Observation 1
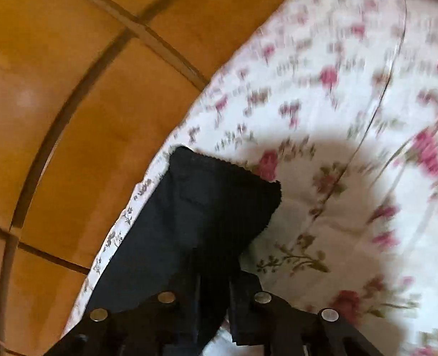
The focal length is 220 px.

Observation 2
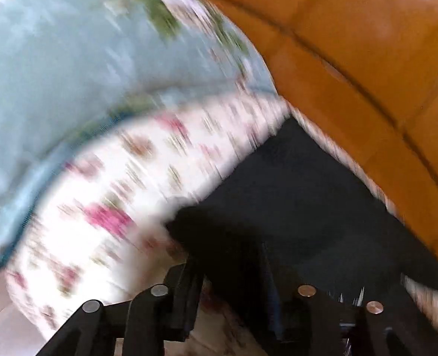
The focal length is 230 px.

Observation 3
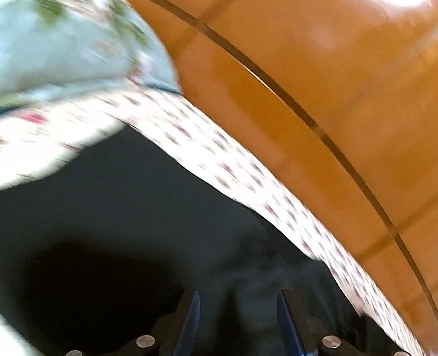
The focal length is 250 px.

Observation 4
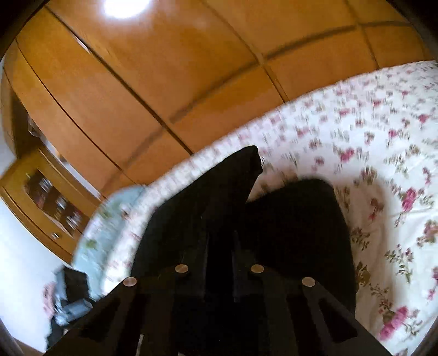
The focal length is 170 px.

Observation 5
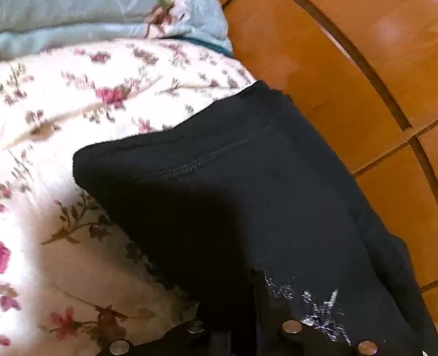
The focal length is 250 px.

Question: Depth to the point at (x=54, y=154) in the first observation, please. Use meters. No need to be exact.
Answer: 0.25 m

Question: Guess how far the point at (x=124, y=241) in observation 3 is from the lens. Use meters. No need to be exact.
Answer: 0.16 m

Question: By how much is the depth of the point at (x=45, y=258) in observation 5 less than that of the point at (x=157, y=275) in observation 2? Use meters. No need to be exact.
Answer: 0.05 m

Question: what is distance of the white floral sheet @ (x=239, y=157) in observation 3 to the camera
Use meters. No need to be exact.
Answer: 0.46 m

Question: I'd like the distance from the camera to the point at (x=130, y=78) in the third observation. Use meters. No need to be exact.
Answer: 0.38 m

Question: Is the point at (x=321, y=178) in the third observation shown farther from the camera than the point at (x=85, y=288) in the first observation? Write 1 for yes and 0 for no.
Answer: 1

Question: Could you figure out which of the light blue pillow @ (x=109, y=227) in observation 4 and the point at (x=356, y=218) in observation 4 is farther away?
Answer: The light blue pillow @ (x=109, y=227) in observation 4

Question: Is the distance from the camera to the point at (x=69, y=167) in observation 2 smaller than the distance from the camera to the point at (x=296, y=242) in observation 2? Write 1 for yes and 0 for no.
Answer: 1

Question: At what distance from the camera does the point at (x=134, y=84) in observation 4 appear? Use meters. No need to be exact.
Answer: 0.43 m

